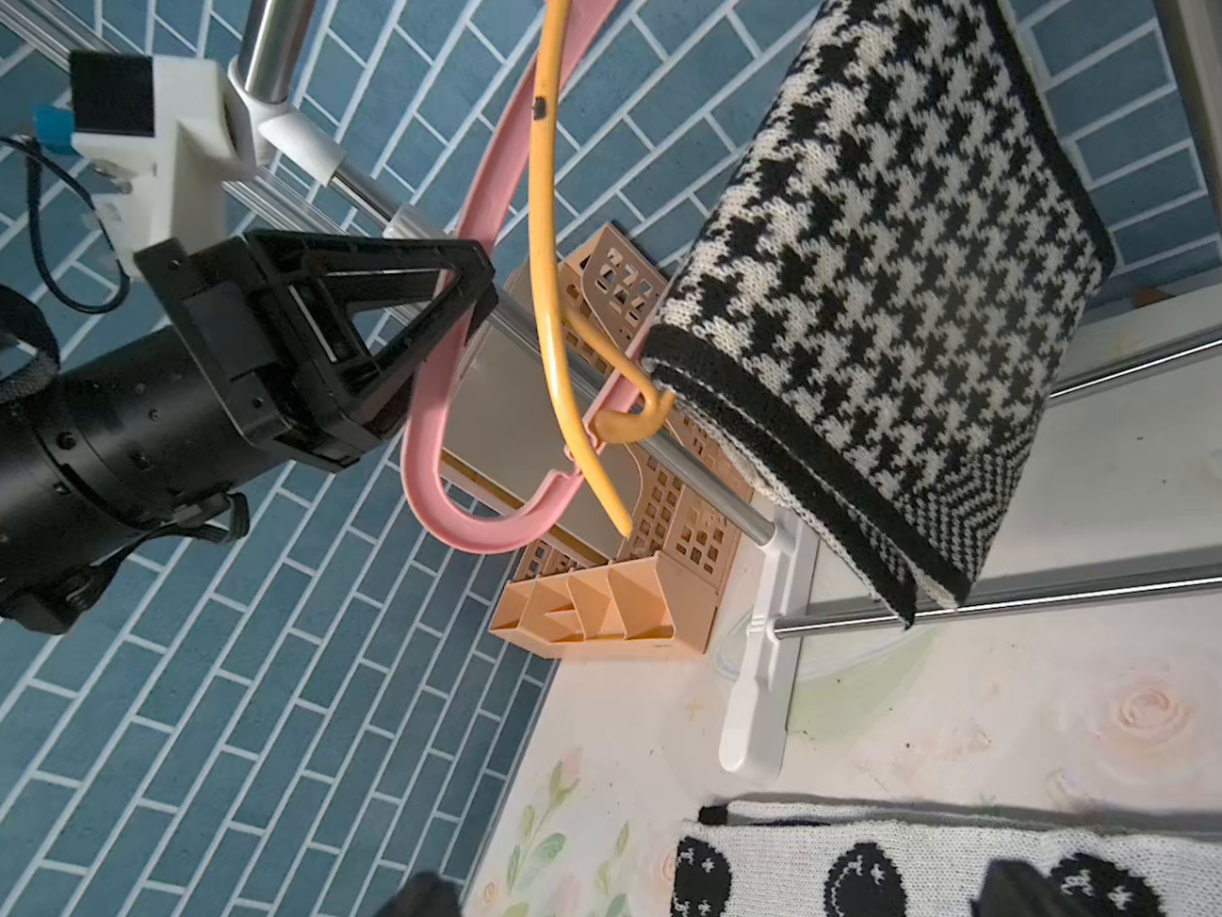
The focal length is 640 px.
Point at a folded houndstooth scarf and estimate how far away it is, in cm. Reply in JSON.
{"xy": [885, 237], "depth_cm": 30.3}
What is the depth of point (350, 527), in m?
0.759
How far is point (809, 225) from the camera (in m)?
0.284
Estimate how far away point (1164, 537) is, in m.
0.400
